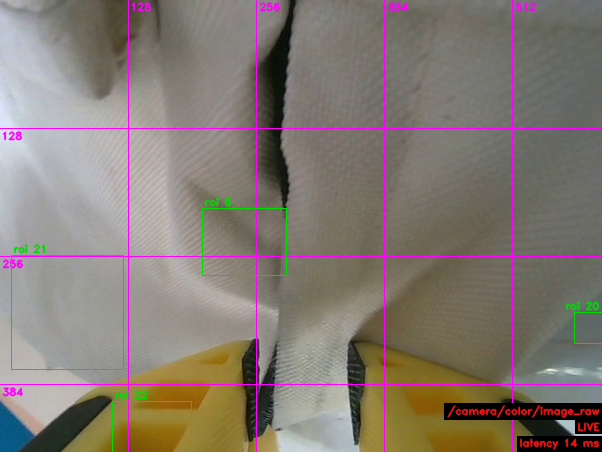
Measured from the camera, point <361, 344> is 8.7 centimetres away.
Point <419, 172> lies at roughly 5.7 centimetres from the camera.
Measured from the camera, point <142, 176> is 8.8 centimetres away.
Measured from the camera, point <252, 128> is 6.2 centimetres away.
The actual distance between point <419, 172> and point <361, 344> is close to 4.7 centimetres.
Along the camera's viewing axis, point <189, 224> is 7.8 centimetres out.
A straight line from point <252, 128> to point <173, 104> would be 2.0 centimetres long.
